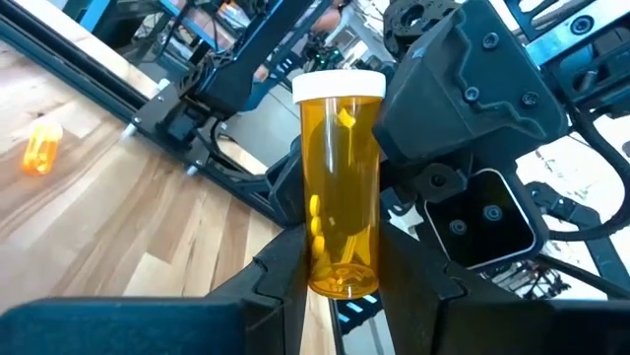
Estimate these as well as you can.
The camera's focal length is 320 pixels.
Operator: real length of the white cap in inches? Return JSON.
Robot: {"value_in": 1.0}
